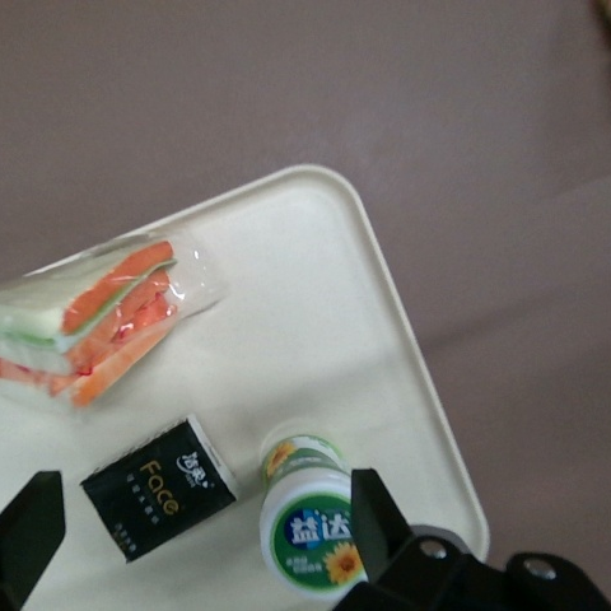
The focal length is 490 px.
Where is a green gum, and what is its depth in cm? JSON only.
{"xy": [311, 523], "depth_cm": 21.4}
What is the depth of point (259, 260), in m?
0.30
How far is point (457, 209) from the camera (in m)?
0.29
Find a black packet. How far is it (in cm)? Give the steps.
Pixel: (159, 488)
Endpoints: (103, 524), (216, 457)
Size in pixels = sqrt((216 - 103)^2 + (524 - 457)^2) = 131 px
True size: about 7.4 cm
Distance = focal length * true size / size in pixels = 490 * 7.4 / 131 = 27.7 cm
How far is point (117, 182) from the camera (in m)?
0.30
